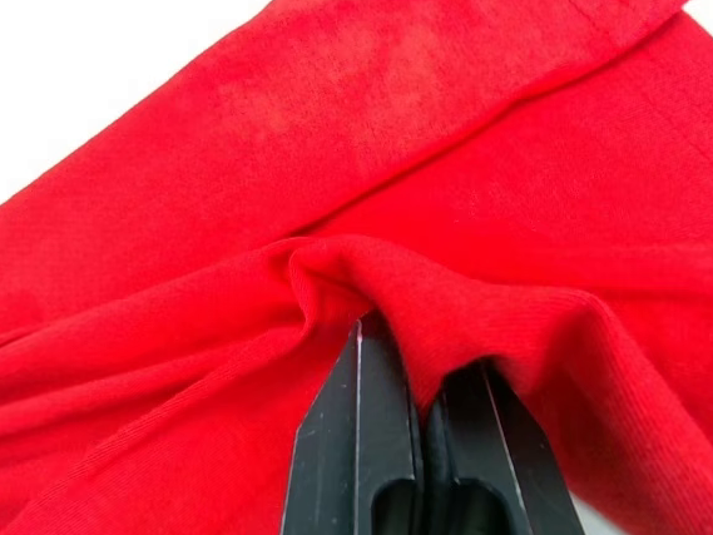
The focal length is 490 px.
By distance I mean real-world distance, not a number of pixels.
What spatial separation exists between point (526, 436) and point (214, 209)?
3.28 inches

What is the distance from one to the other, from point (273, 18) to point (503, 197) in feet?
0.237

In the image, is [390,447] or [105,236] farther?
[105,236]

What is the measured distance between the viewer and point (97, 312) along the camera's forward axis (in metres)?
0.108

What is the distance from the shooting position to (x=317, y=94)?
11.4 centimetres

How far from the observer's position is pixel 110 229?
0.122 m

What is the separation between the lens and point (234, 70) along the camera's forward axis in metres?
0.121

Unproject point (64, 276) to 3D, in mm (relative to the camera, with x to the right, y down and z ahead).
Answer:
(-72, 2, 121)

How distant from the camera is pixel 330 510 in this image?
0.055 m

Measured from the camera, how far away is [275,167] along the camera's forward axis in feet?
0.368

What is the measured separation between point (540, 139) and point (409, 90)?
0.098 ft

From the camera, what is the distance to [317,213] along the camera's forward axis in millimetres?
106

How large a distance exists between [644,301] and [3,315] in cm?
14.2

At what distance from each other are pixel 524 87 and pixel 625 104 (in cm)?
2.1

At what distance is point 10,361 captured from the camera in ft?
0.361

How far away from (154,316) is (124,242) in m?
0.026

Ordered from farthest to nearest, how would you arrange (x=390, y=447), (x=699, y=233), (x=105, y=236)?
(x=105, y=236), (x=699, y=233), (x=390, y=447)

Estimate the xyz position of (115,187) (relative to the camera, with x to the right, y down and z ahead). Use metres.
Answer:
(-0.060, -0.020, 0.125)

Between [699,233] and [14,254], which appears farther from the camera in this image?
[14,254]

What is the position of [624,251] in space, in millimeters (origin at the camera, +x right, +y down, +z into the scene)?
(49, -3, 88)

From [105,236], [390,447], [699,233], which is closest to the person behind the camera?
[390,447]

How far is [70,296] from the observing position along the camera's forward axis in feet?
0.391

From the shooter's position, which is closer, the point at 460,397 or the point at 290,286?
the point at 460,397
